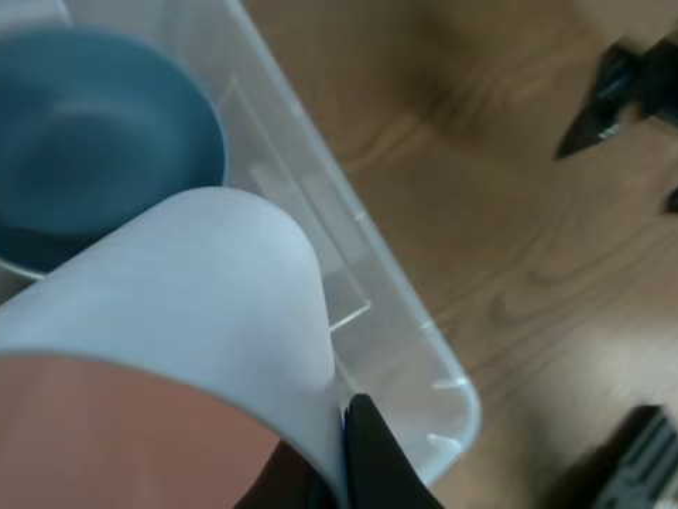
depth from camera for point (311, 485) 0.061 meters
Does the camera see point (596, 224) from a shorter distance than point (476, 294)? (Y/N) N
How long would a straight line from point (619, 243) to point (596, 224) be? 0.043 meters
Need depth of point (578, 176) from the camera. 0.606 meters
